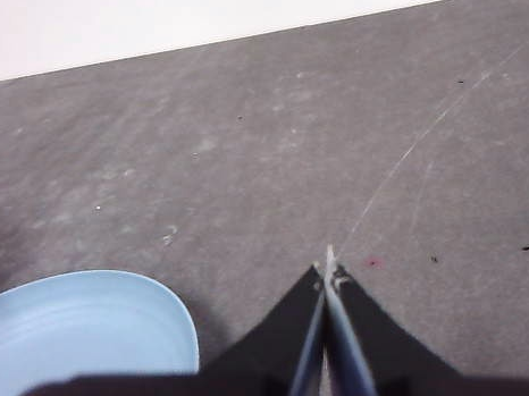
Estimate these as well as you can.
How far are you from the plate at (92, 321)? Measure from the fingertips.
23.3 centimeters
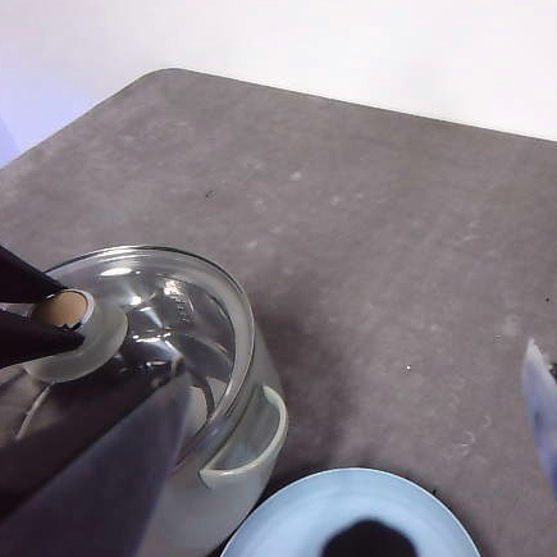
How far are you from the lid at (160, 306)? Measure from the fingertips.
40.5 centimeters
